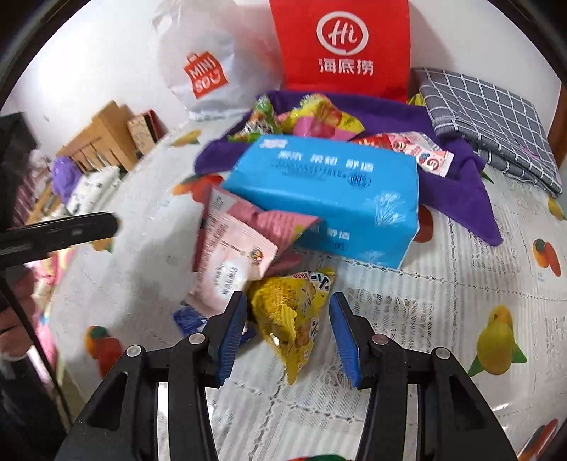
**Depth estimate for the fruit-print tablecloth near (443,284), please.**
Estimated at 14.9 cm.

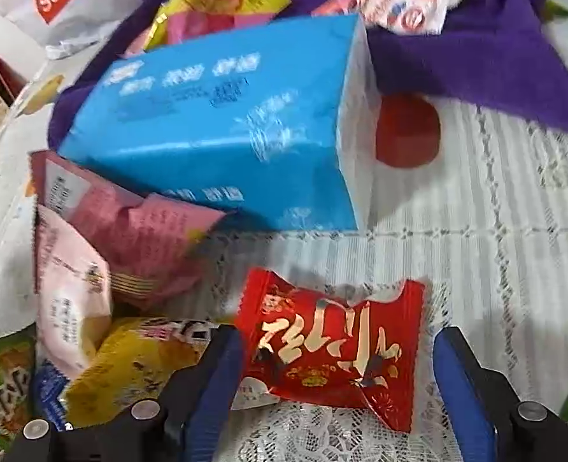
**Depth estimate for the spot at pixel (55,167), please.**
Estimated at 15.0 cm.

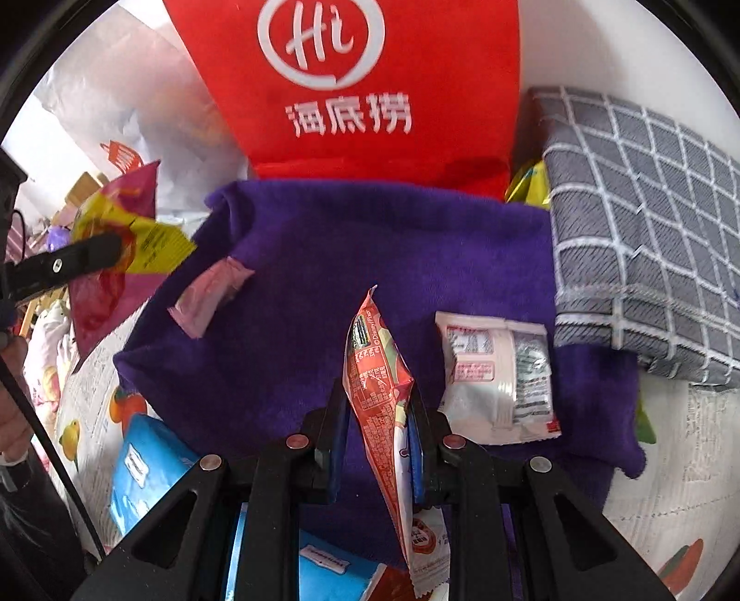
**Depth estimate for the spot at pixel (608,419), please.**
Estimated at 9.4 cm.

